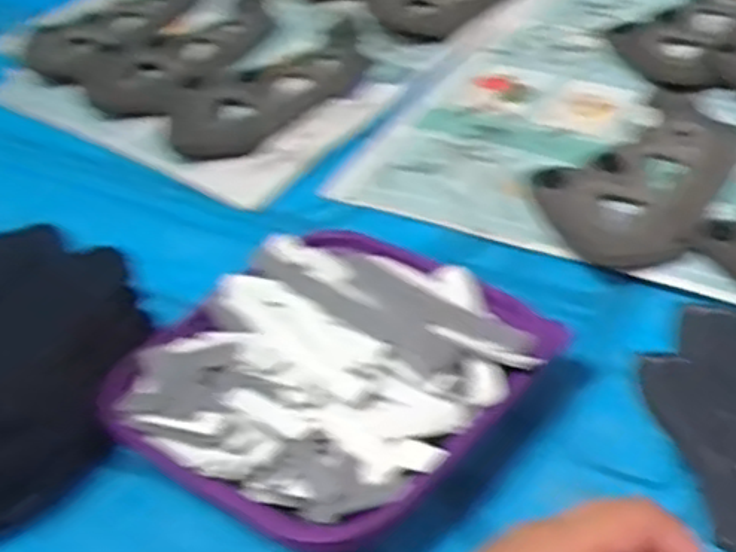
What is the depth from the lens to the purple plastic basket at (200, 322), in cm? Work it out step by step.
Edge pixels: (100, 410), (567, 331)
True size across the line of sight ~ 24.4 cm
Size in the image = sqrt((567 - 100)**2 + (410 - 331)**2) = 474 px
Focal length ~ 960 px
Depth = focal length * true size / size in the image = 960 * 24.4 / 474 = 49.4 cm
